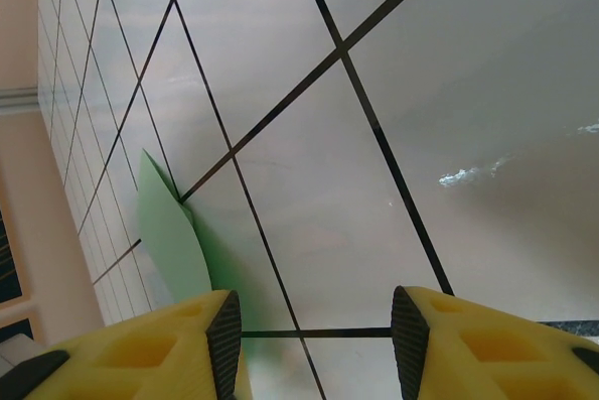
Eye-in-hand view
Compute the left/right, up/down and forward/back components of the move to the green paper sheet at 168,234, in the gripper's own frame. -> left by 117 mm, down by 125 mm and forward by 196 mm
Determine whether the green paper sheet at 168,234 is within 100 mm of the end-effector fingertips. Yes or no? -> no
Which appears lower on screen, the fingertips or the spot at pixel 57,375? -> the spot at pixel 57,375
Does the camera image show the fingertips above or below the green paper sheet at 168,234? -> below
